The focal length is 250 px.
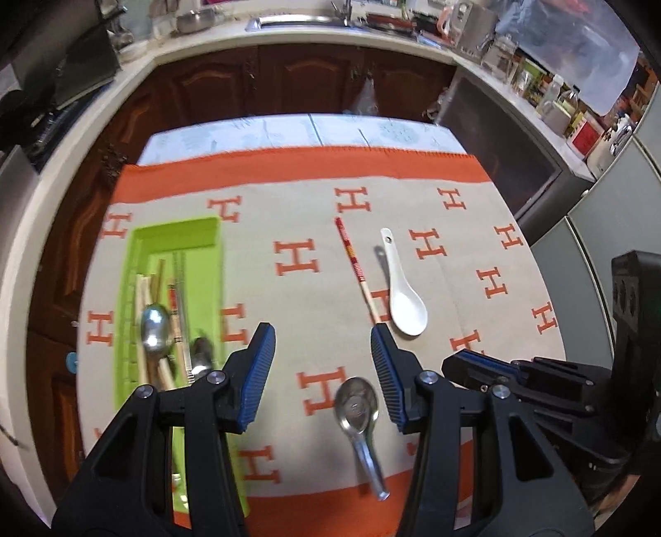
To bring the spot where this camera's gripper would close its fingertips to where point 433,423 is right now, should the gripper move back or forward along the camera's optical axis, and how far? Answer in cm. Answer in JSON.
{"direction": "back", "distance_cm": 7.5}

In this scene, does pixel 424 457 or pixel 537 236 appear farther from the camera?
pixel 537 236

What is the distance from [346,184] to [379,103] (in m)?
0.740

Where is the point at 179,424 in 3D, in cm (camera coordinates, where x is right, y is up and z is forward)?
(-4.9, -5.6, 6.2)

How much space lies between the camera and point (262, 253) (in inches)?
11.36

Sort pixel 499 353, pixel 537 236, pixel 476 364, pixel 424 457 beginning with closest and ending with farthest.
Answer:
pixel 424 457
pixel 476 364
pixel 499 353
pixel 537 236

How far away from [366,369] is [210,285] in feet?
0.619

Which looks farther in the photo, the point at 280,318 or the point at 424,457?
the point at 280,318

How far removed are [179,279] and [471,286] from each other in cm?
36.4

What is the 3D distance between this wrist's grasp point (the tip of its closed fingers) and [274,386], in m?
0.134

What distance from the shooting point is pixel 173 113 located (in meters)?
0.688

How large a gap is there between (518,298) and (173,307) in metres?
0.457

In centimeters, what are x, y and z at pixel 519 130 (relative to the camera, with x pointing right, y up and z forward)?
(59.3, 39.2, 52.4)

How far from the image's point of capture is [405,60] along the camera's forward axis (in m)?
0.683

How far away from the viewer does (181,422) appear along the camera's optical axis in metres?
0.062

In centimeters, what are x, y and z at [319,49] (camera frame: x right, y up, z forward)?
(-1.6, 68.9, 62.5)

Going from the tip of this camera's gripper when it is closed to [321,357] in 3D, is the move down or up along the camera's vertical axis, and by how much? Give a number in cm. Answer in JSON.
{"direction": "down", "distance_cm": 6.2}

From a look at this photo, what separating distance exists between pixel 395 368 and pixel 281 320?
0.601 feet

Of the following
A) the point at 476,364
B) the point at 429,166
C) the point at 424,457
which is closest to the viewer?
the point at 424,457

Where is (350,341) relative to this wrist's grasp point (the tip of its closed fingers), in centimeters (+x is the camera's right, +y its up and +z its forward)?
(2.7, -4.9, 12.0)

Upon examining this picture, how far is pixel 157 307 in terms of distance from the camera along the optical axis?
0.751 ft

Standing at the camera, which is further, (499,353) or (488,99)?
(488,99)

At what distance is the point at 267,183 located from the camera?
340 mm

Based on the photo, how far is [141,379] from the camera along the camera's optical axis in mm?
190

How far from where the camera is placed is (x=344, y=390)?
0.734ft

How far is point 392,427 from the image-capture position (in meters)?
0.208

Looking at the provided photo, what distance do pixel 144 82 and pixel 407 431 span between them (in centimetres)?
90.6
